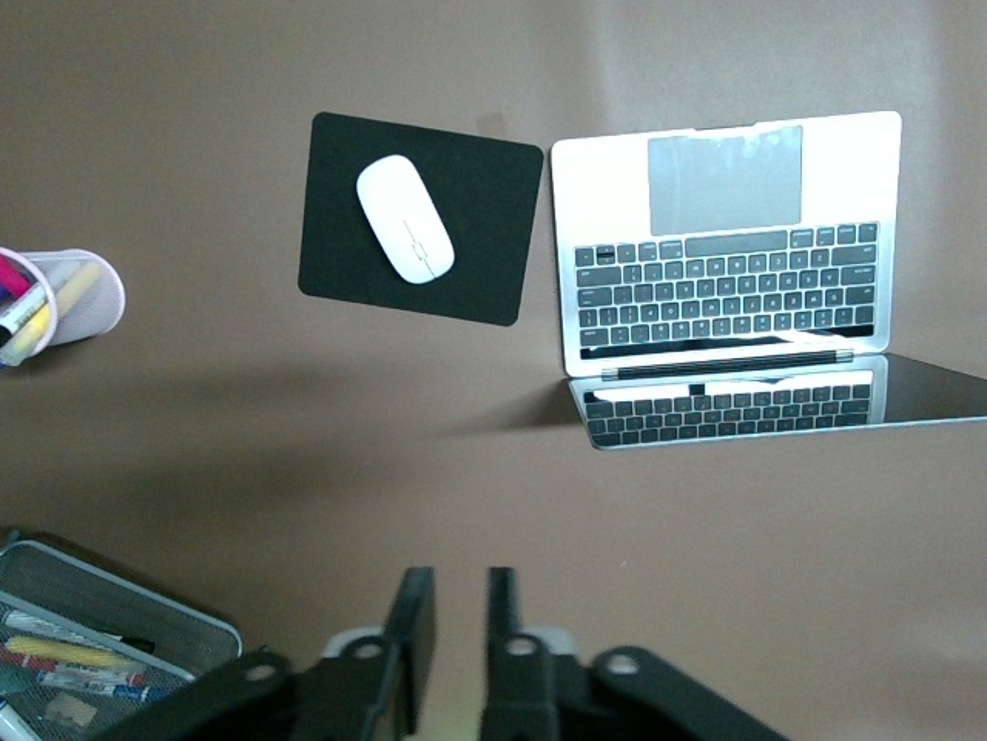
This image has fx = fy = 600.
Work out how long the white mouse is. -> 11.2 cm
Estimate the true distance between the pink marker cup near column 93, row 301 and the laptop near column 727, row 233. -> 56.7 cm
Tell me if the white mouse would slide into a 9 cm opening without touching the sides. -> yes
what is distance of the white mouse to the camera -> 51.8 cm
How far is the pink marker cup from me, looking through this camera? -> 52.4 cm
